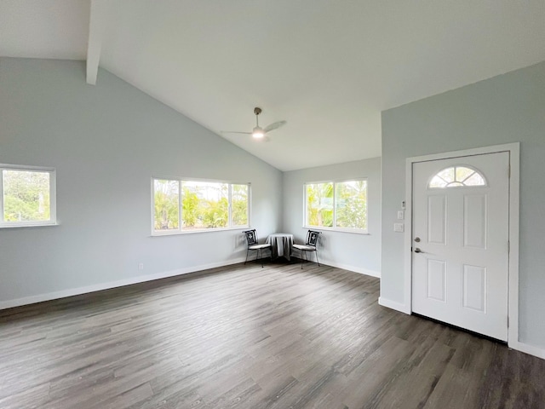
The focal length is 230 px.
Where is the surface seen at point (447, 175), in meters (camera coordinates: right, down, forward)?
(2.19, -0.37, 2.91)

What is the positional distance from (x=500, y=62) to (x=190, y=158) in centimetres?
493

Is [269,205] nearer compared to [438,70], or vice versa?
[438,70]

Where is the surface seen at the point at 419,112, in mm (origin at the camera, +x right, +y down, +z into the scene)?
(1945, -1223, 3078)

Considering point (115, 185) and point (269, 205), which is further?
point (269, 205)

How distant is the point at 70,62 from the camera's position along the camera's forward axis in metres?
3.75

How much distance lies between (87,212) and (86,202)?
0.17 meters

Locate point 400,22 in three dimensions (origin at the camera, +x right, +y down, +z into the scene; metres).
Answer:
(1.22, -1.73, 2.21)

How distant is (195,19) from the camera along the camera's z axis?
271 cm

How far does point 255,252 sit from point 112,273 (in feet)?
10.4

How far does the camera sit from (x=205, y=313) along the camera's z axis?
10.4 ft

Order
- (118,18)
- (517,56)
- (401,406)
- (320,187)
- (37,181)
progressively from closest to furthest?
(401,406) → (517,56) → (118,18) → (37,181) → (320,187)

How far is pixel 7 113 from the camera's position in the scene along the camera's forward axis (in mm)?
3303

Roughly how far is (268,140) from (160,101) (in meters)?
2.29

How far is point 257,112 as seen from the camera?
163 inches

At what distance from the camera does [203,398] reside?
1.79 m

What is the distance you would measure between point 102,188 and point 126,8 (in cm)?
272

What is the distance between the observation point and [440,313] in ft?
9.68

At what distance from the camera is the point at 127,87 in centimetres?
428

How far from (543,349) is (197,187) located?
5.61 m

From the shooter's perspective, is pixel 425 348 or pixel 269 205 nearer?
pixel 425 348

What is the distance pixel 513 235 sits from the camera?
2.44m

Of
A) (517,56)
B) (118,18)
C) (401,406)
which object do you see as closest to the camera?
(401,406)
